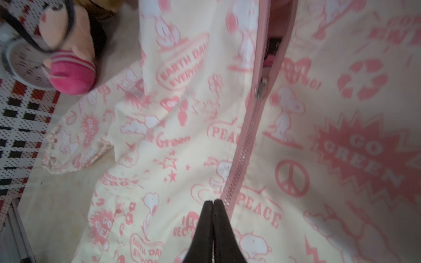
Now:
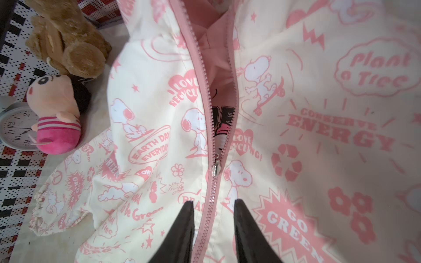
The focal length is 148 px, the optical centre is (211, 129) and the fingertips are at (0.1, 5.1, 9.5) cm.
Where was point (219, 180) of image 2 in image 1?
[263, 106]
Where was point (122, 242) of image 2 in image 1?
[141, 177]
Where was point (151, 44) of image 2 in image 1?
out of view
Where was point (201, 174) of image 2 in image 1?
[240, 97]
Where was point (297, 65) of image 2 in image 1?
out of view
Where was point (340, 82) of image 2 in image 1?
out of view
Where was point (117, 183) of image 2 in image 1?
[140, 115]
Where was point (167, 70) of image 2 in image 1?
out of view
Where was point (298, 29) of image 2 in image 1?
out of view
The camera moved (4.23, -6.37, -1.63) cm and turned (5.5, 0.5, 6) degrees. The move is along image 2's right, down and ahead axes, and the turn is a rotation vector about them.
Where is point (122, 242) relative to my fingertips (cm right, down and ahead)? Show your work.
Match in image 1: (141, 177)
Lens distortion: small, but non-square pixels can throw off triangulation
Estimated depth ≈ 21.8 cm
Right of the camera ≈ -13.2 cm
Down from the camera ≈ 15.6 cm
From the fingertips = (right, down, depth) − fingertips = (-13.2, 15.6, 21.8) − (0.1, 5.1, 9.5) = (-13.3, 10.5, 12.3) cm
Between the fingers? no
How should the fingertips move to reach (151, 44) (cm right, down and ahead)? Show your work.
Match in image 1: out of view, so can't triangulate
Estimated depth ≈ 10.8 cm
Right of the camera ≈ -4.4 cm
Down from the camera ≈ -5.8 cm
From the fingertips = (right, down, depth) − fingertips = (-4.4, -5.8, 10.8) − (0.1, 5.1, 9.5) = (-4.5, -10.9, 1.3) cm
Between the fingers? no
